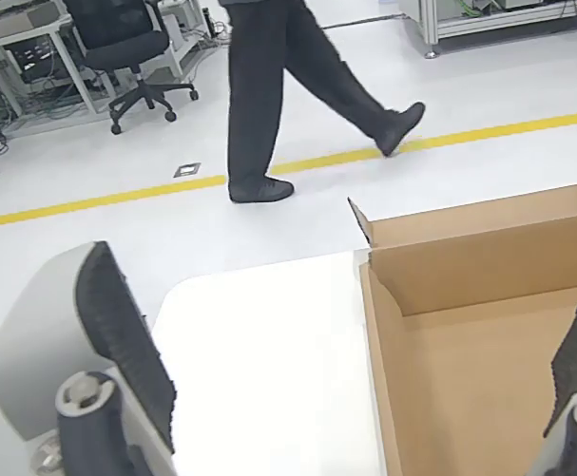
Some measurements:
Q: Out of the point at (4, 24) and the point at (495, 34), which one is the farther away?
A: the point at (4, 24)
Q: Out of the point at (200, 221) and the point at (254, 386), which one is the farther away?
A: the point at (200, 221)
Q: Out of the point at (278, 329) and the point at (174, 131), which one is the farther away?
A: the point at (174, 131)
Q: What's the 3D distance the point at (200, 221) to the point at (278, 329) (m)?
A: roughly 1.65 m
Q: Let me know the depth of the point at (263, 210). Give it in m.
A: roughly 1.97 m
